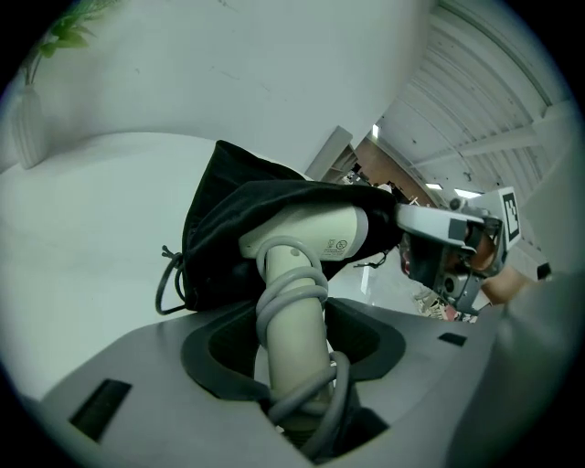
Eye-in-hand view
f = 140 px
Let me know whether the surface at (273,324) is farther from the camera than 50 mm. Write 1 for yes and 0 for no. 1
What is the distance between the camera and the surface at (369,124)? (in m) About 1.240 m.
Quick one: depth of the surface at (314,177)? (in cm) About 102.4 cm.
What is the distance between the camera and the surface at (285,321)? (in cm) About 6.8 cm.
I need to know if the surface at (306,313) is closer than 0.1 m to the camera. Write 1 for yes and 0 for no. 1
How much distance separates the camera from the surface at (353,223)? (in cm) About 10.2 cm.
